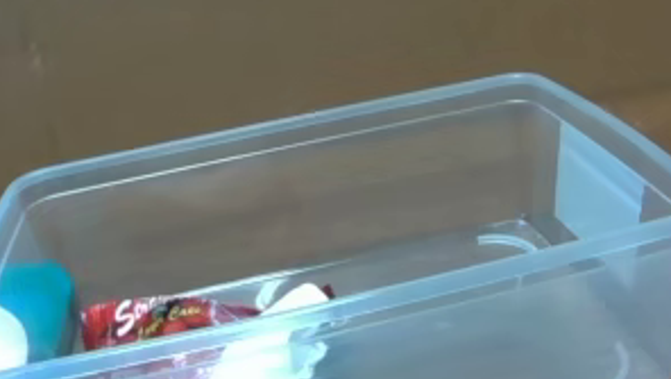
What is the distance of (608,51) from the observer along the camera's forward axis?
629 mm

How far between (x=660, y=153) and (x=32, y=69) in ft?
1.512

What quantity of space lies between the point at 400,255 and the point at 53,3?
1.075 ft

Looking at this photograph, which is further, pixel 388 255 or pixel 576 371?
pixel 388 255

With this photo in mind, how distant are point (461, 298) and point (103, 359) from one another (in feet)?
0.443

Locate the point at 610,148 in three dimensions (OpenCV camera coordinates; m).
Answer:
(0.138, -0.021, 0.372)

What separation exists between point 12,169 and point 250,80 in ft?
0.706

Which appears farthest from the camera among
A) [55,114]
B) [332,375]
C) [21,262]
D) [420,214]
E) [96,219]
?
[55,114]

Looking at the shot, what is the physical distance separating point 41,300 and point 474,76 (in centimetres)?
39.5

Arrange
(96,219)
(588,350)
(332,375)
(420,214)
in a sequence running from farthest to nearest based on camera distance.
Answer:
(420,214) → (96,219) → (588,350) → (332,375)

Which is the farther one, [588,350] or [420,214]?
[420,214]

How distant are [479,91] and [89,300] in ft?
0.881

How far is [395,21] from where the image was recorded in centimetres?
59.4

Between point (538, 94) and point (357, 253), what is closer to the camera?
point (538, 94)

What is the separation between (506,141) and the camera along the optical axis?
450mm

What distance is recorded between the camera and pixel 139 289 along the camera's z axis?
1.492ft

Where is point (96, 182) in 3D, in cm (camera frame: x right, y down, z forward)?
(-13.7, -0.4, 41.6)

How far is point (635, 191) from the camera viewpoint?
35.7cm

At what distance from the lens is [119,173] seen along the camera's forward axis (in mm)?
416

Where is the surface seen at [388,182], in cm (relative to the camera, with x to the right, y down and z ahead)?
(3.2, -0.5, 45.3)

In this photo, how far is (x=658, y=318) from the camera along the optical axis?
32.0 cm

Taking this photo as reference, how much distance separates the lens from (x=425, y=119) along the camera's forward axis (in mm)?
438

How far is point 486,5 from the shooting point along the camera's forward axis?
23.53 inches
